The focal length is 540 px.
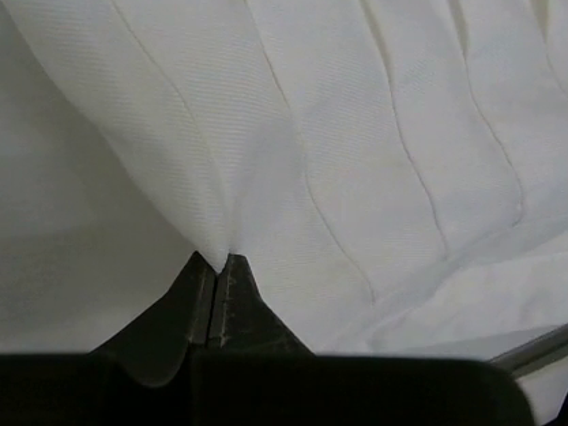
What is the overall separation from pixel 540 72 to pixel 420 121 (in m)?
0.072

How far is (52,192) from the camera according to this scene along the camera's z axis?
0.168m

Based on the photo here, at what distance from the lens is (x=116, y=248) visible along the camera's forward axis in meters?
0.190

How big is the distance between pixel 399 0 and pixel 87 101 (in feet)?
0.405

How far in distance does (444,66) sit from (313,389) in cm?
21.5

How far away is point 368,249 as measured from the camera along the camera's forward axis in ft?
0.754

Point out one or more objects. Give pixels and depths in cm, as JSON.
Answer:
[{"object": "fabric", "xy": [358, 105], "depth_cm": 21.0}]

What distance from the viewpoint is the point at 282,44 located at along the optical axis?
185 millimetres

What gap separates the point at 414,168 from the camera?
0.232 m

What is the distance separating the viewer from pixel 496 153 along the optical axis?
24.8 centimetres

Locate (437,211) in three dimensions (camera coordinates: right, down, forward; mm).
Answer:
(67, -1, 240)

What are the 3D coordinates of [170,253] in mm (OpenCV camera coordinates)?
(-44, 16, 203)

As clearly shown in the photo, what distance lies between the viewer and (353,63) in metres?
0.202

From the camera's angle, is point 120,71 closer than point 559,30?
Yes

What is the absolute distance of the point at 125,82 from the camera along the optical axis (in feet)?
0.483

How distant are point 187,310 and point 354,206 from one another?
0.134 metres

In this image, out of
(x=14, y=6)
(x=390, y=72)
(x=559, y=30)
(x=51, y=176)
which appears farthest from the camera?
(x=559, y=30)

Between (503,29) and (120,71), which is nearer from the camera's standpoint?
(120,71)
